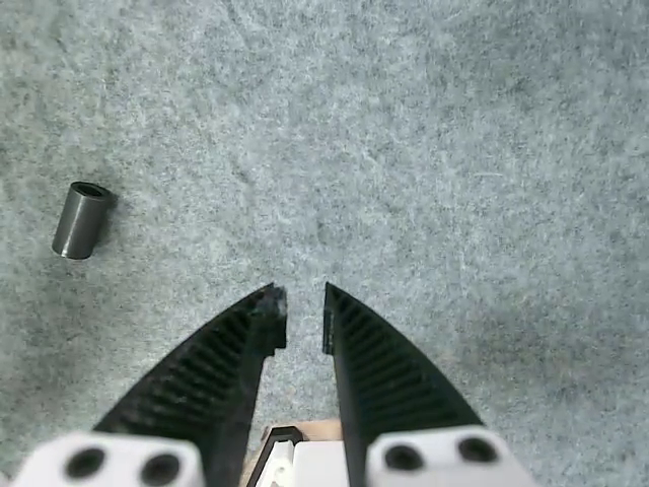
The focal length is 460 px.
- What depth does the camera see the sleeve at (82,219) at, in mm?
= 215
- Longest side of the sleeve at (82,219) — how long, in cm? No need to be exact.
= 4
